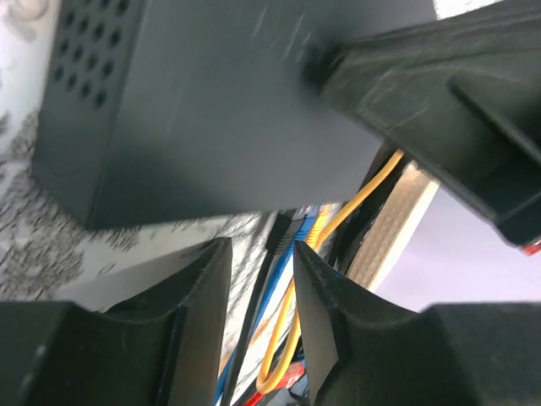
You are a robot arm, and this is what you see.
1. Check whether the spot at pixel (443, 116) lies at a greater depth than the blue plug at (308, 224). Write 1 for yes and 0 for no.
0
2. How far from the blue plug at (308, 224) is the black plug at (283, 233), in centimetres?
Around 2.2 centimetres.
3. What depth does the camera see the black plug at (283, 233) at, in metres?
Around 0.159 metres.
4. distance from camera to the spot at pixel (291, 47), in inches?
Around 3.2 inches.
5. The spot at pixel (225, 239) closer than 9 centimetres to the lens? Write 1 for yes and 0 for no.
0
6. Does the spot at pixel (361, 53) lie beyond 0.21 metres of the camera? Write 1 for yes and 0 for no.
0
